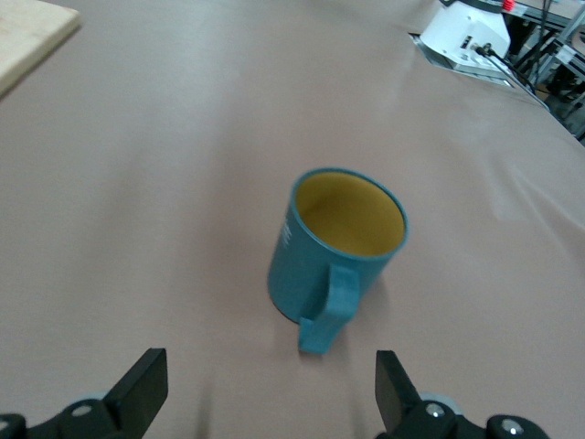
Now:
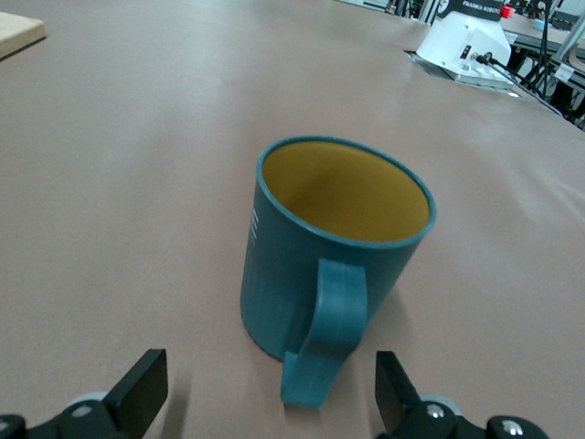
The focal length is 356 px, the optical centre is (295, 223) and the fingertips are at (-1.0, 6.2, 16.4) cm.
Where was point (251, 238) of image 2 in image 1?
[283, 242]
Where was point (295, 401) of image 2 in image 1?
[309, 349]
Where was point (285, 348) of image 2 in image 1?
[301, 315]
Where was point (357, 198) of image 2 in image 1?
[357, 212]
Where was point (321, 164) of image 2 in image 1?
[333, 187]
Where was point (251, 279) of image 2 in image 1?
[281, 270]
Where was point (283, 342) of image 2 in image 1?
[300, 311]
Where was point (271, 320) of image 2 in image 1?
[293, 297]
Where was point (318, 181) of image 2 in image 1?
[330, 198]
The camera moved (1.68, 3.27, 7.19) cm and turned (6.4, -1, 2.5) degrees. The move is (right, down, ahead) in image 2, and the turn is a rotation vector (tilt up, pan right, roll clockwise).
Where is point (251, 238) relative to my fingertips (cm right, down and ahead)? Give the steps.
Same point in image 1: (283, 242)
Lens distortion: small
Without the rotation = (283, 242) rotated by (-6.4, 1, -2.5) degrees = (291, 283)
Parallax in y = 283 - 238 = 45 px
Pixels from centre = 283 - 223 = 60 px
Depth = (focal length · move down - pixels from centre · move ahead) / parallax = (356 · 3.27 - 60 · 7.19) / 45 = (1164.12 - 431.4) / 45 = 732.72 / 45 = 16.3 cm
Right of the camera = (x - centre x) · depth / focal length = (251 - 295) · 16.3 / 356 = -2.0 cm
Down from the camera = (y - centre y) · depth / focal length = (238 - 223) · 16.3 / 356 = 0.7 cm
Offset = (right, down, depth) - fingertips = (-2.0, 0.7, 16.3) - (-1.0, 6.2, 16.4) = (-1.0, -5.5, -0.1) cm
Is that point where the fingertips would close? no
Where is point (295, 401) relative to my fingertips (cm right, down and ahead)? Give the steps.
Same point in image 1: (309, 349)
Lens distortion: small
Without the rotation = (309, 349) rotated by (-6.4, 1, -2.5) degrees = (323, 395)
Parallax in x = 323 - 295 = 28 px
Pixels from centre = 323 - 295 = 28 px
Depth = (focal length · move right - pixels from centre · move ahead) / parallax = (356 · 1.68 - 28 · 7.19) / 28 = (598.08 - 201.32) / 28 = 396.76 / 28 = 14.2 cm
Right of the camera = (x - centre x) · depth / focal length = (295 - 295) · 14.2 / 356 = 0.0 cm
Down from the camera = (y - centre y) · depth / focal length = (401 - 223) · 14.2 / 356 = 7.1 cm
Offset = (right, down, depth) - fingertips = (0.0, 7.1, 14.2) - (-1.0, 6.2, 16.4) = (1.0, 0.9, -2.2) cm
Is that point where the fingertips would close? yes
